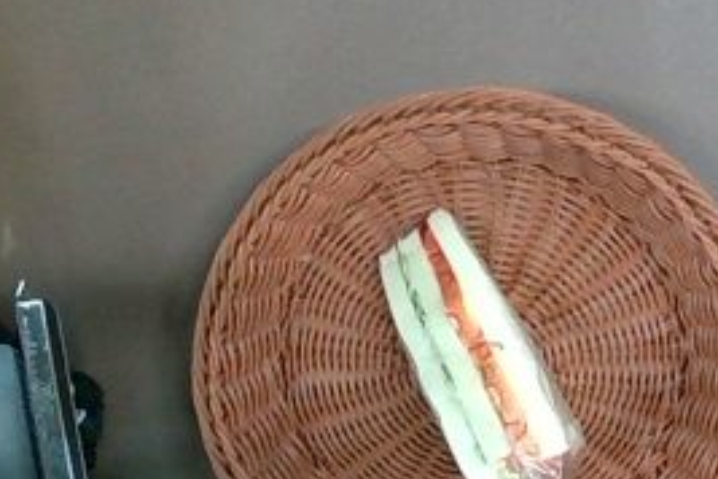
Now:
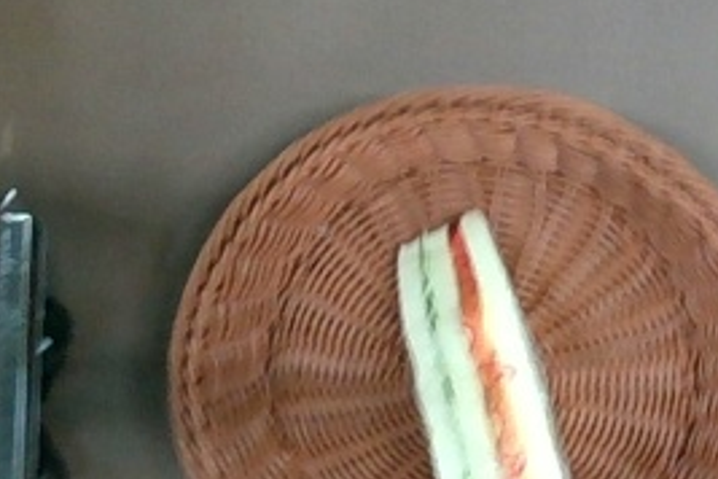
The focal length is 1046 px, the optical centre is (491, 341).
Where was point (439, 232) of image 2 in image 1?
[412, 236]
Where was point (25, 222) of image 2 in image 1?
[38, 306]
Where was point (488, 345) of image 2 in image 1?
[474, 327]
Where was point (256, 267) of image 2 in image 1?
[254, 303]
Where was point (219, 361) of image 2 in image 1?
[239, 396]
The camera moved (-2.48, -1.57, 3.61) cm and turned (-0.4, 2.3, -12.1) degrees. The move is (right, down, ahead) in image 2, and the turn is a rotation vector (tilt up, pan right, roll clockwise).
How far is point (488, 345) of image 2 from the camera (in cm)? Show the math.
In image 1: (474, 327)
Lens distortion: small
Without the rotation = (474, 327) rotated by (0.4, -2.3, 12.1) degrees = (436, 312)
Shift in x = 436 - 488 = -52 px
Pixels from centre = 436 - 491 = -55 px
Depth = (focal length * move right - pixels from centre * move ahead) / shift = (1046 * (-2.48) - (-55) * 3.61) / (-52) = (-2594.08 - (-198.55)) / (-52) = -2395.53 / (-52) = 46.1 cm
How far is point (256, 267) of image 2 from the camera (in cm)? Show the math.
In image 1: (254, 303)
Lens distortion: small
Without the rotation = (254, 303) rotated by (0.4, -2.3, 12.1) degrees = (224, 242)
Shift in x = 224 - 256 = -32 px
Pixels from centre = 224 - 491 = -267 px
Depth = (focal length * move right - pixels from centre * move ahead) / shift = (1046 * (-2.48) - (-267) * 3.61) / (-32) = (-2594.08 - (-963.87)) / (-32) = -1630.21 / (-32) = 50.9 cm
